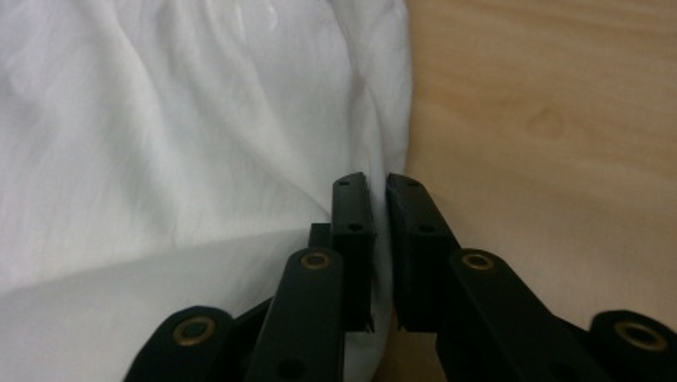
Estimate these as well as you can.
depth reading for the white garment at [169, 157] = 13 cm
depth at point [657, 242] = 11 cm
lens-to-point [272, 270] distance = 10 cm
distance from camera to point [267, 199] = 11 cm
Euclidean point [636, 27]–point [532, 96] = 6 cm
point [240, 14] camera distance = 16 cm
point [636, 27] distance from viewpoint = 15 cm
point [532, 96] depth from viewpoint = 13 cm
